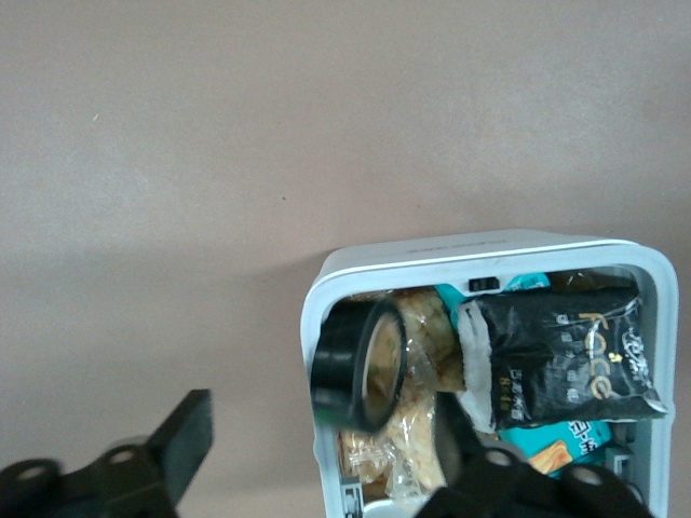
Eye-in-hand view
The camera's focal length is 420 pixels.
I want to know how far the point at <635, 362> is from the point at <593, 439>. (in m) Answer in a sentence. The Euclidean distance from the point at <635, 362> to the point at <593, 439> measures 0.049 metres.
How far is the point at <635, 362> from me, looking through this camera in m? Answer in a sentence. Relative to the camera, the point at <635, 362> sits at a depth of 0.159 metres.
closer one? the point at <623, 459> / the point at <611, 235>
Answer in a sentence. For the point at <623, 459> versus the point at <611, 235>, closer to the camera is the point at <623, 459>.
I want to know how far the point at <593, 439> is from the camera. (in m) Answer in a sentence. The range from the camera to the point at <593, 439> is 0.186 metres.
